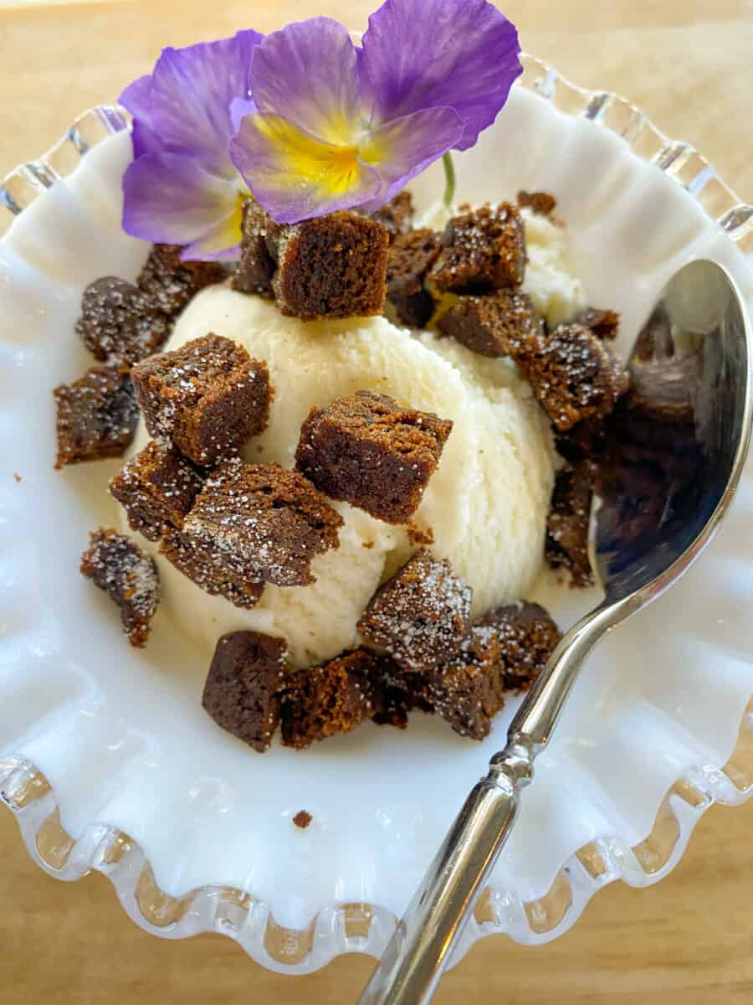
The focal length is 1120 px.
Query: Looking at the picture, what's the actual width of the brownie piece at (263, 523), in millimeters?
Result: About 20 millimeters.
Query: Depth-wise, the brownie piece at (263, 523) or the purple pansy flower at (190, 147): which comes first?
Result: The nearer one is the brownie piece.
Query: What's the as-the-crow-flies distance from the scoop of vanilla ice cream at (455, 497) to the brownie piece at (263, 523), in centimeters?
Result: Somewhere around 3.1 centimeters.
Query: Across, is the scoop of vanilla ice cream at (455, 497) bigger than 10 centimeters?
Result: No
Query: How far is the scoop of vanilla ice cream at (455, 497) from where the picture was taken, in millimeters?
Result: That's 165 millimeters.
